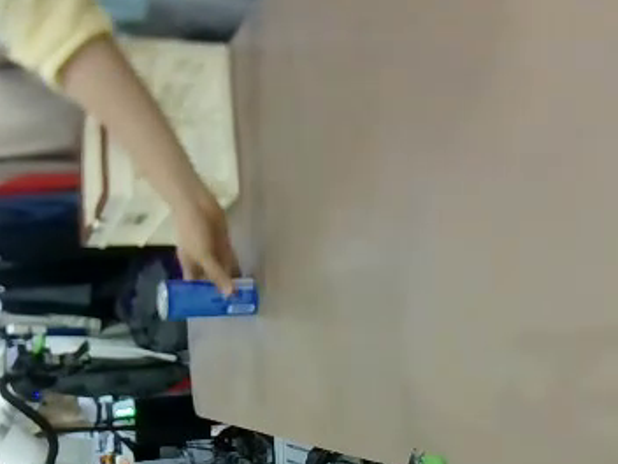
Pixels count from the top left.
camera to the spot at (169,239) distance pls 1.187m from the camera.
Is the can seen at (211,299) less than 0.4m out from the lens? Nope
Between the spot at (273,334) and the spot at (617,261), which is further from where the shot was taken? The spot at (273,334), by depth.
What's the range from the camera to the spot at (443,447)? Approximately 0.495m.
Now determine: the spot at (244,398) or the spot at (525,433), which is farther from the camera? The spot at (244,398), by depth.
